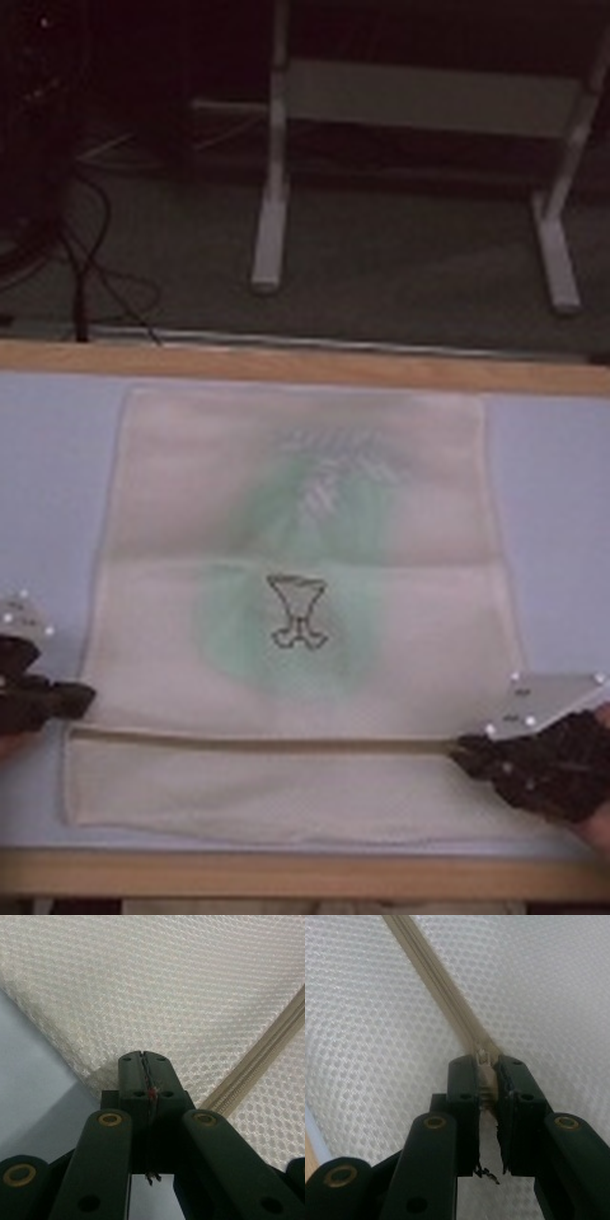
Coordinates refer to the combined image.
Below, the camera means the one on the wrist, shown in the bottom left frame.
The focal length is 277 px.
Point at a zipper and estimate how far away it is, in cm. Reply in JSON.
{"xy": [292, 1018], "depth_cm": 14.4}
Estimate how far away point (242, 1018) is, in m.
0.127
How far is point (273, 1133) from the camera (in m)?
0.109
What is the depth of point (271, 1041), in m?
0.128
